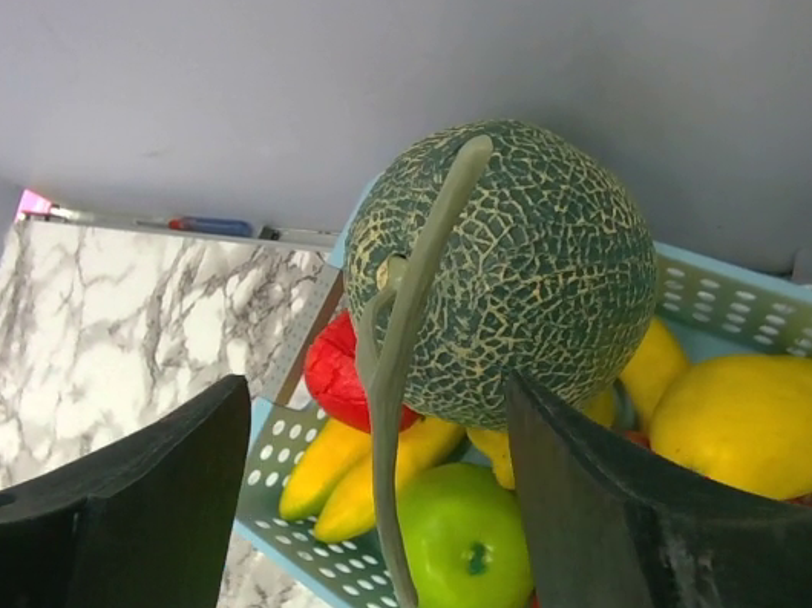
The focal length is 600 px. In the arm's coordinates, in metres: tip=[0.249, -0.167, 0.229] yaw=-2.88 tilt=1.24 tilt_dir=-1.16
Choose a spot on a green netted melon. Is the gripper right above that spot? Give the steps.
Green netted melon: pixel (543, 291)
Where the gripper would land: (468, 428)
Error right in the image ≈ 0.035 m
Error up in the image ≈ 0.035 m
Image right, in the arm's axes = (cos(yaw), sin(yaw)) = (cos(-2.88), sin(-2.88)) = (-0.966, -0.259)
Image up, in the arm's axes = (-sin(yaw), cos(yaw)) = (0.259, -0.966)
Move = error right × image right + error up × image up = 0.035 × (-0.966, -0.259) + 0.035 × (0.259, -0.966) = (-0.025, -0.043) m
Goal = tip + move = (0.249, -0.167) + (-0.025, -0.043) = (0.224, -0.210) m
Distance to move = √((-0.025)² + (-0.043)²) = 0.050 m
Lined up (within 0.02 m)? 0.050 ≥ 0.02, so no
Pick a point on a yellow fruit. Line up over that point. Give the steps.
Yellow fruit: pixel (771, 426)
Where the gripper would land: (468, 428)
Error right in the image ≈ 0.099 m
Error up in the image ≈ 0.000 m
Image right, in the arm's axes = (cos(yaw), sin(yaw)) = (cos(-2.88), sin(-2.88)) = (-0.966, -0.259)
Image up, in the arm's axes = (-sin(yaw), cos(yaw)) = (0.259, -0.966)
Move = error right × image right + error up × image up = 0.099 × (-0.966, -0.259) + 0.000 × (0.259, -0.966) = (-0.096, -0.026) m
Goal = tip + move = (0.249, -0.167) + (-0.096, -0.026) = (0.153, -0.193) m
Distance to move = √((-0.096)² + (-0.026)²) = 0.099 m
Lined up already (within 0.02 m)? 0.099 ≥ 0.02, so no
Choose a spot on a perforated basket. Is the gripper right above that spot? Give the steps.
Perforated basket: pixel (723, 308)
Where the gripper would land: (468, 428)
Error right in the image ≈ 0.096 m
Error up in the image ≈ 0.059 m
Image right, in the arm's axes = (cos(yaw), sin(yaw)) = (cos(-2.88), sin(-2.88)) = (-0.966, -0.259)
Image up, in the arm's axes = (-sin(yaw), cos(yaw)) = (0.259, -0.966)
Move = error right × image right + error up × image up = 0.096 × (-0.966, -0.259) + 0.059 × (0.259, -0.966) = (-0.077, -0.082) m
Goal = tip + move = (0.249, -0.167) + (-0.077, -0.082) = (0.172, -0.249) m
Distance to move = √((-0.077)² + (-0.082)²) = 0.112 m
Lined up (within 0.02 m)? 0.112 ≥ 0.02, so no
